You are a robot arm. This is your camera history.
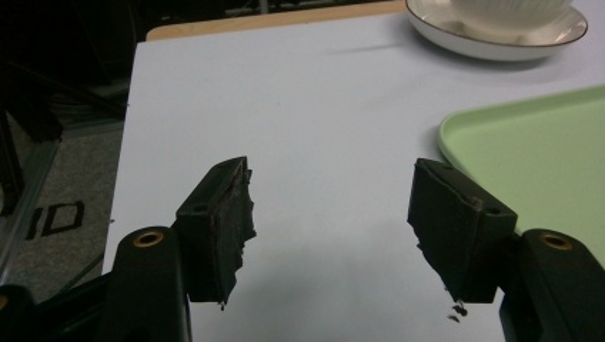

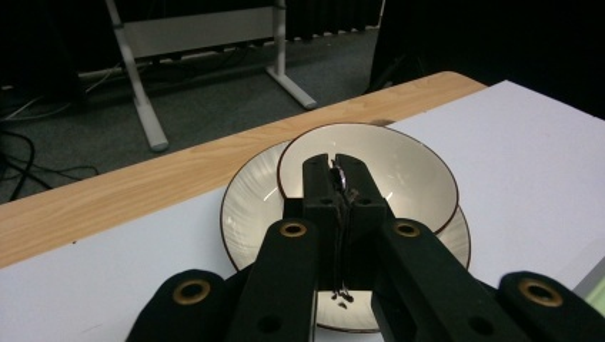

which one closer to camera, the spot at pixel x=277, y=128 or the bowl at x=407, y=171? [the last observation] The bowl at x=407, y=171
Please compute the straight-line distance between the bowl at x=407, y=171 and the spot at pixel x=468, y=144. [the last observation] Around 17.0 cm
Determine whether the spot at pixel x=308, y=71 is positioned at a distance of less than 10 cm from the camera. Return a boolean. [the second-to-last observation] False
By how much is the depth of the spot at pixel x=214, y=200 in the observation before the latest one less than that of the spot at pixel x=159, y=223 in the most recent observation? 17.2 cm
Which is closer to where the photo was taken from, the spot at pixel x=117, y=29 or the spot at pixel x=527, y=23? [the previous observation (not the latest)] The spot at pixel x=527, y=23
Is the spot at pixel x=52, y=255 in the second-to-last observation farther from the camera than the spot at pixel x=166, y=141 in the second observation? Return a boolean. False
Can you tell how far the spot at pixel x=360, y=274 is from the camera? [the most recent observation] Around 8.4 cm
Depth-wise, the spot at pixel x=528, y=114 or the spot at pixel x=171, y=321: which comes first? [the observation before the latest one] The spot at pixel x=171, y=321
